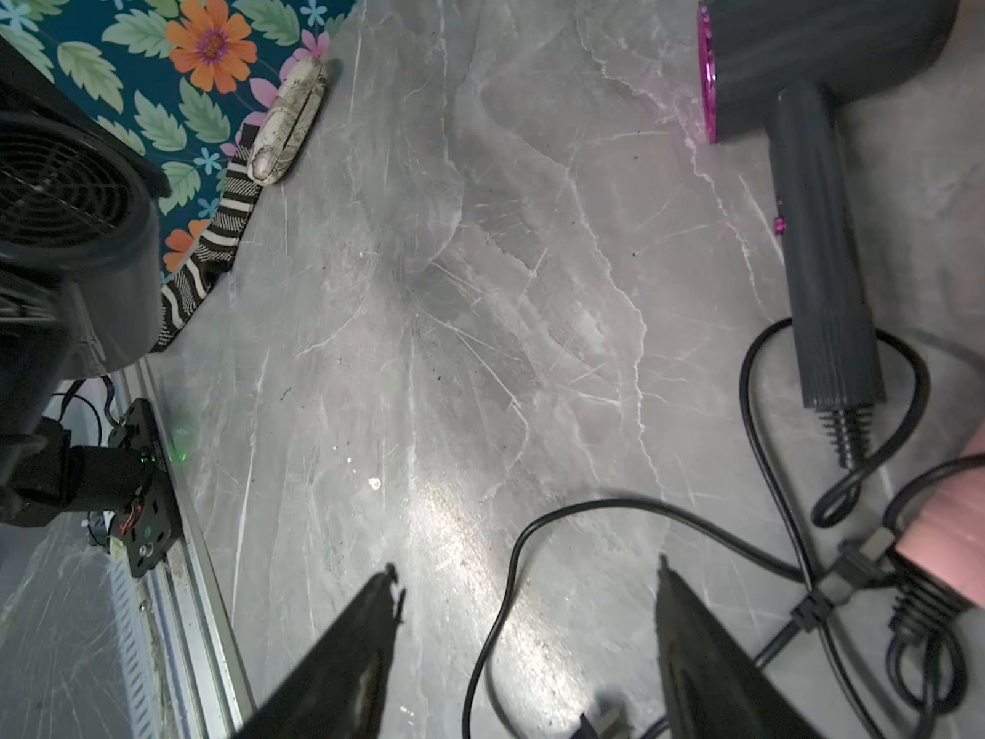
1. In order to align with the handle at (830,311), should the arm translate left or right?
right
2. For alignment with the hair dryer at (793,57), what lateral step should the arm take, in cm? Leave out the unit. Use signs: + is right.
14.2
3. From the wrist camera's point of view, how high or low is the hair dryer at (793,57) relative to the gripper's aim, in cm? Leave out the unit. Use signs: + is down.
-12.2
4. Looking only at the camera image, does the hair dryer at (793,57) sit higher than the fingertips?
yes
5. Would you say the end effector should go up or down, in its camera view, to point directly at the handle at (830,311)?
up
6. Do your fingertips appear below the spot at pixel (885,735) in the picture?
no
